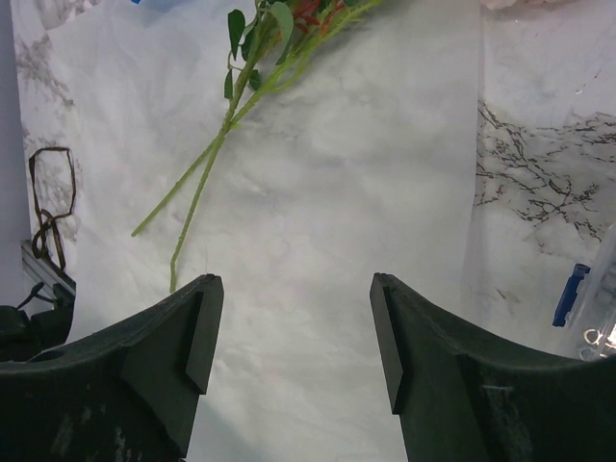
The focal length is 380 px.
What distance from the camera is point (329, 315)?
1.010 feet

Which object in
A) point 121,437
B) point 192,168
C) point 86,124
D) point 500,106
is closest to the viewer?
point 121,437

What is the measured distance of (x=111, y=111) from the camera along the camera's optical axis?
1.573ft

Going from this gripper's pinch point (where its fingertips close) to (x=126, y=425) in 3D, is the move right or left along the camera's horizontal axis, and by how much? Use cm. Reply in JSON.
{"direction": "left", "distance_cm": 3.1}

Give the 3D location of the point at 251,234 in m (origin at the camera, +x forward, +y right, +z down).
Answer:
(0.350, -0.055, 0.001)

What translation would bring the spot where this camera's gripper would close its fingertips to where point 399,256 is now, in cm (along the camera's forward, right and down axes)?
(11.2, 6.7, -0.4)

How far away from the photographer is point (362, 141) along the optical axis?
265mm

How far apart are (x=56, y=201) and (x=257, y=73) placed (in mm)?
537

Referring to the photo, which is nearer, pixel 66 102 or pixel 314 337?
pixel 314 337

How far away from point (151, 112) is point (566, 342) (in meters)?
0.43

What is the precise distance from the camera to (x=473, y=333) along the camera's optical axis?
3.35 inches

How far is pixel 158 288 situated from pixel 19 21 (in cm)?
54.0

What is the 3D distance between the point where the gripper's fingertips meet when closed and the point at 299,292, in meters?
0.18

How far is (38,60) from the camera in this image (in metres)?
0.60

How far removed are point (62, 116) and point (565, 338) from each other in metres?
0.69

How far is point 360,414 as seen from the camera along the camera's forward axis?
304 millimetres

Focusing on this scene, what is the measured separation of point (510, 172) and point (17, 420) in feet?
0.75

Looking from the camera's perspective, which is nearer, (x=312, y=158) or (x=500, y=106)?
(x=500, y=106)

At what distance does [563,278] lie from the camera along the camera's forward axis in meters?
0.20

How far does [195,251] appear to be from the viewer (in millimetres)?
409

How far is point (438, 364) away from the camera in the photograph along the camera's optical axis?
0.254ft

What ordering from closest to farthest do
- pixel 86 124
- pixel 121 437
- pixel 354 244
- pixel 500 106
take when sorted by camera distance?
pixel 121 437
pixel 500 106
pixel 354 244
pixel 86 124

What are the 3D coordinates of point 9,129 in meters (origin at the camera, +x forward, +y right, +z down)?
(0.725, -0.588, -0.203)

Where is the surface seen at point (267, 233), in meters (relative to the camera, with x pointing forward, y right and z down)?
(0.338, -0.039, 0.000)

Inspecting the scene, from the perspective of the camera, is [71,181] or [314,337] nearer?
[314,337]

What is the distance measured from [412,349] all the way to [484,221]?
5.98 inches

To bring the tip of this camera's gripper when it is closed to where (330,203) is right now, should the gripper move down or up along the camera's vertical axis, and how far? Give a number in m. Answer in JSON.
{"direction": "up", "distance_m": 0.043}
